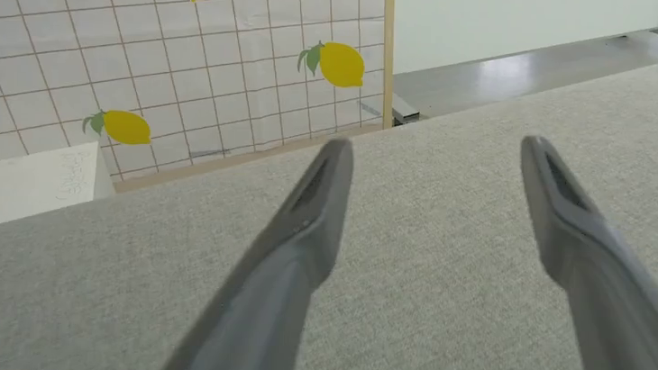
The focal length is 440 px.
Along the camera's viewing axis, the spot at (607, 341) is 6.8 cm out.
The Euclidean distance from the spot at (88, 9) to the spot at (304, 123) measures 35.7 cm.
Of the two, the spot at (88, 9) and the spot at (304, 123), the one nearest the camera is the spot at (88, 9).
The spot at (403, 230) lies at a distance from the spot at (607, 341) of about 13.2 cm.
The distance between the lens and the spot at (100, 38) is 63.0 cm.
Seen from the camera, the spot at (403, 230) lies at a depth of 19.9 cm.
